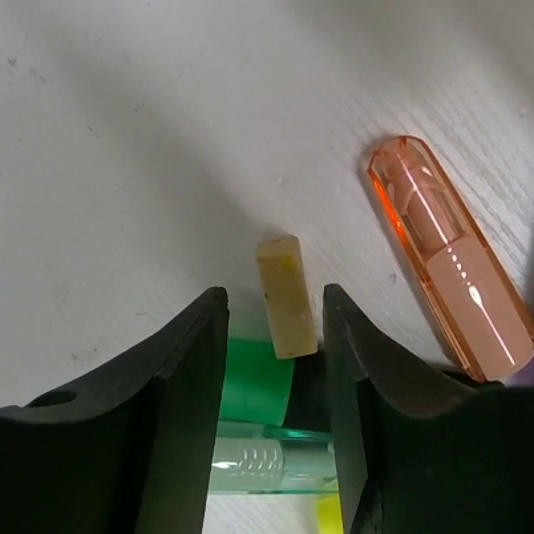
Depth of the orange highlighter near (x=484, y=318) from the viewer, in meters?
0.164 m
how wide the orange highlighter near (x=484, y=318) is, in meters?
0.024 m
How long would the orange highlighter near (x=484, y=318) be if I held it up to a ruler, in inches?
3.3 in
